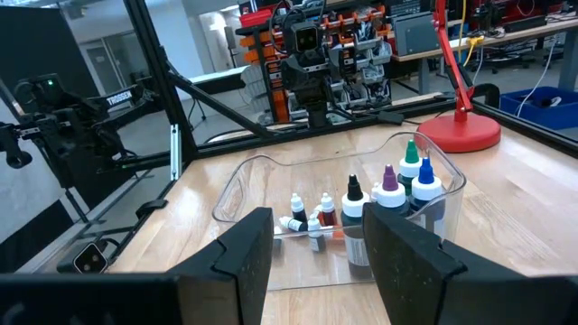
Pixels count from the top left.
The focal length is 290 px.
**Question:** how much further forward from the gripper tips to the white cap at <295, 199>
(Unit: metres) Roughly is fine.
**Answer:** Roughly 0.26 metres.

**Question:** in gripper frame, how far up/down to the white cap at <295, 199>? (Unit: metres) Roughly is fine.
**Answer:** 0.13 metres down.

